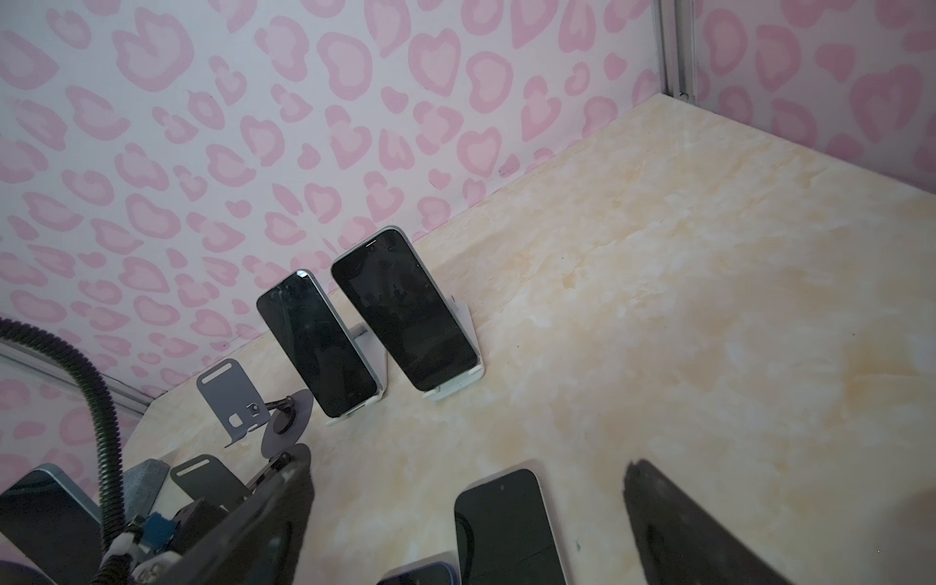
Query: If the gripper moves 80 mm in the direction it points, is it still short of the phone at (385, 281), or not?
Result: yes
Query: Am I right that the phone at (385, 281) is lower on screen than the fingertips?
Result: No.
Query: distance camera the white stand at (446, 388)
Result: Close to 323 mm.
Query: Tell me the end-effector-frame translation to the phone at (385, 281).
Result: You'd move 70 mm left, 29 mm down and 193 mm forward.
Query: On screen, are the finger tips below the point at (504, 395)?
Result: Yes.
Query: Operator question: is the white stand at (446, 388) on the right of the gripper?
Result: no
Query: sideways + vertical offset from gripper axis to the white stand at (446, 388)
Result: It's 19 mm left and 134 mm down.
